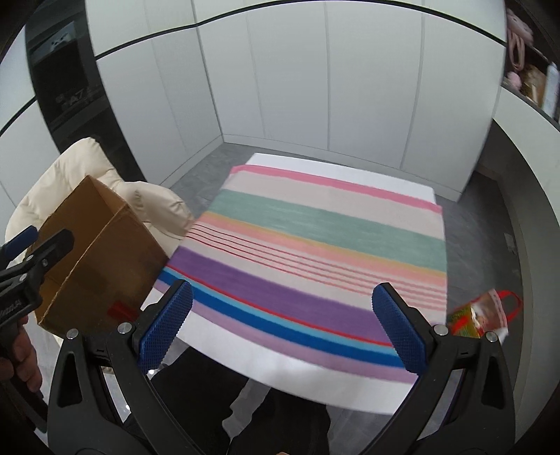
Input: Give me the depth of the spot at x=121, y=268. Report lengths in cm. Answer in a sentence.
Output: The range from the camera to the spot at x=121, y=268 is 31.4cm.
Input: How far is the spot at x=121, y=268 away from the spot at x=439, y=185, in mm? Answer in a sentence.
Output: From the spot at x=121, y=268 to the spot at x=439, y=185 it is 1478mm.
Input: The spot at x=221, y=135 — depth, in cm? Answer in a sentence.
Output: In camera coordinates, the spot at x=221, y=135 has a depth of 165.3cm.
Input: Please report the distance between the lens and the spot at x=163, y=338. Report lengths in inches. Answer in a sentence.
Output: The spot at x=163, y=338 appears at a camera distance of 2.8in.
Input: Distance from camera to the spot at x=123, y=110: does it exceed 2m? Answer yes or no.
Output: No
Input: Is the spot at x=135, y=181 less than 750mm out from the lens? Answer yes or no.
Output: No
